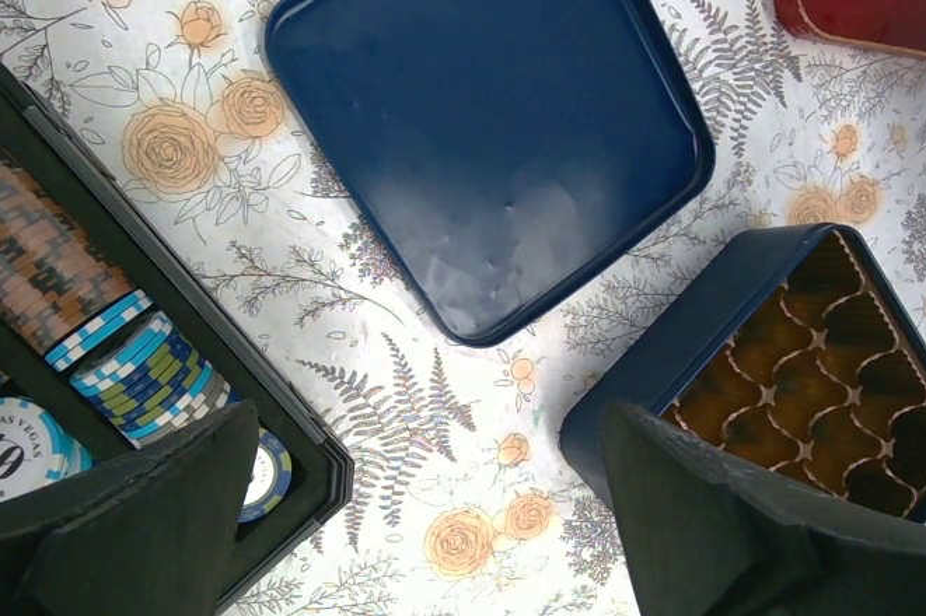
the blue box @ (811, 380) horizontal side vs hand - Right.
the blue box @ (811, 380) z distance from camera - 34cm.
